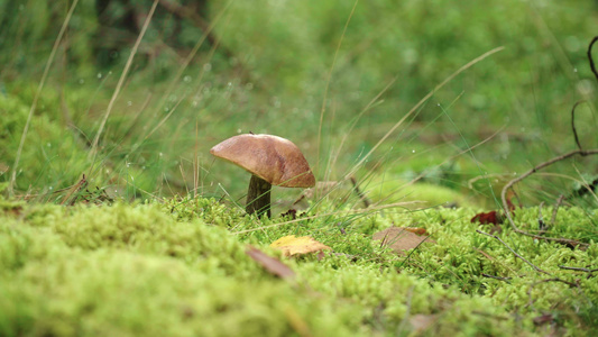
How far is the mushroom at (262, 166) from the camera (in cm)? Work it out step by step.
Opposite edges: (224, 140), (270, 217)
Real span ~ 6.1 cm
Span in pixels = sqrt((270 - 224)**2 + (217 - 140)**2) = 90 px
Focal length ~ 2020 px
Depth = focal length * real span / span in pixels = 2020 * 6.1 / 90 = 136.9 cm
